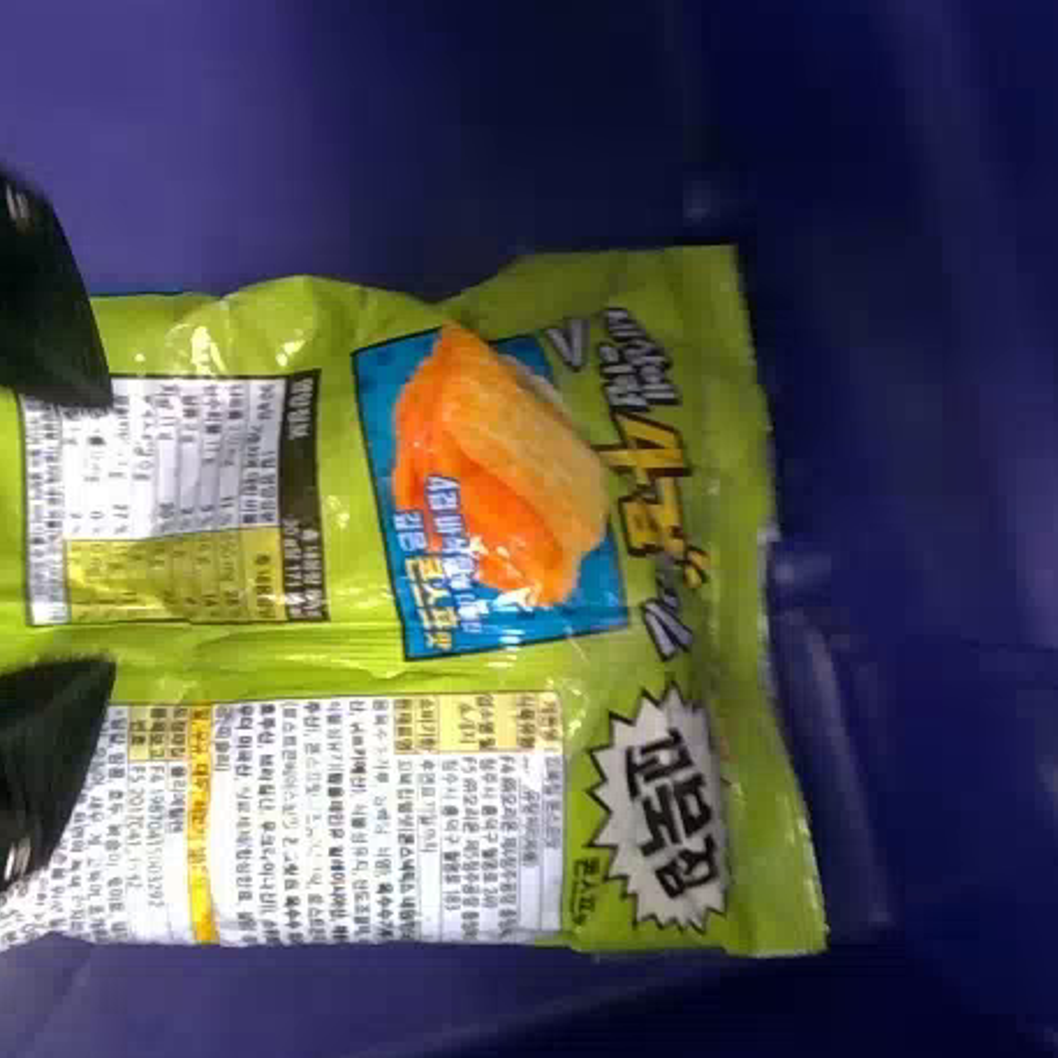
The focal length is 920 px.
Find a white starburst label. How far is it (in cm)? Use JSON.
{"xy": [658, 792], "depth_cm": 19.5}
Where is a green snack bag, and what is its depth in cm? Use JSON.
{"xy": [410, 561], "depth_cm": 18.4}
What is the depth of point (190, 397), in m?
0.19
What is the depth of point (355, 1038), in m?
0.22
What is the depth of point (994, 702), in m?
0.18
